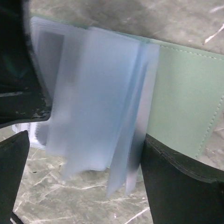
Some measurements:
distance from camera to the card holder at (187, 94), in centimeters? The card holder at (187, 94) has a depth from the camera of 15.6 cm.
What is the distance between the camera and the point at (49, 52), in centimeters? The range from the camera to the point at (49, 52) is 14.3 cm.
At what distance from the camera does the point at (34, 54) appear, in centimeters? In camera coordinates, the point at (34, 54) has a depth of 9.3 cm.
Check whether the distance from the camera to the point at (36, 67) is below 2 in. No
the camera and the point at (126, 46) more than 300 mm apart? No
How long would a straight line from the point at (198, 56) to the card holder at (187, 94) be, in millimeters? The card holder at (187, 94) lies at a distance from the point at (198, 56) of about 27 mm.
